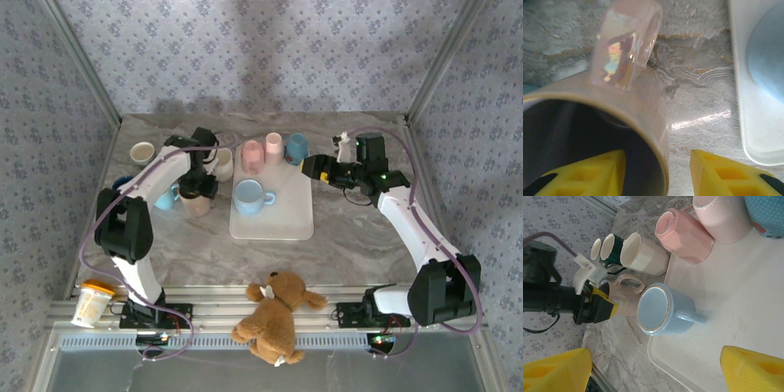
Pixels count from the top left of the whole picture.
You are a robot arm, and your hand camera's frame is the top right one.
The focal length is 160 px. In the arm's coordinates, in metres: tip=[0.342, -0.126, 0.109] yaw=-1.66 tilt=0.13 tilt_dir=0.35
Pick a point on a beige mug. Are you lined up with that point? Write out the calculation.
Beige mug: at (629, 102)
Spot straight below the gripper: (662, 103)
Offset right in the picture ≈ -0.012 m
Offset up in the picture ≈ 0.039 m
Picture right, in the arm's axes = (cos(yaw), sin(yaw)) = (cos(-1.66), sin(-1.66)) = (-0.089, -0.996)
Picture up, in the arm's axes = (-sin(yaw), cos(yaw)) = (0.996, -0.089)
Move = offset right × picture right + offset up × picture up = -0.012 × (-0.089, -0.996) + 0.039 × (0.996, -0.089) = (0.040, 0.008) m
New position = tip + move = (0.342, -0.126) + (0.040, 0.008) = (0.382, -0.118) m
Distance to move = √(0.040² + 0.008²) = 0.041 m
Lined up (within 0.02 m)? 0.041 ≥ 0.02, so no
